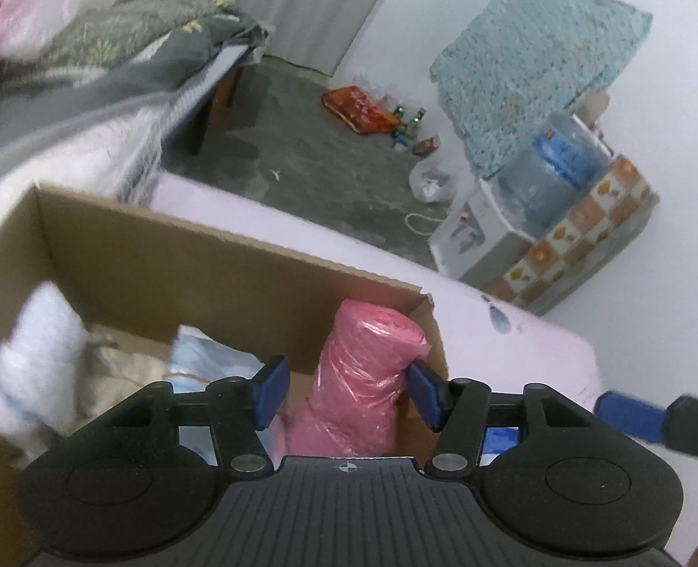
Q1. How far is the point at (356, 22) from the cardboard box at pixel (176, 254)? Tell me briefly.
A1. My estimate is 2485 mm.

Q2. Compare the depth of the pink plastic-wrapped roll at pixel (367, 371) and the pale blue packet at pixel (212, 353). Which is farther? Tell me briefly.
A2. The more distant is the pale blue packet.

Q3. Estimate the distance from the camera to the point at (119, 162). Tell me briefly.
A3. Around 220 mm.

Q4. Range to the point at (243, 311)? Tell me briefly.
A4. 172 mm.

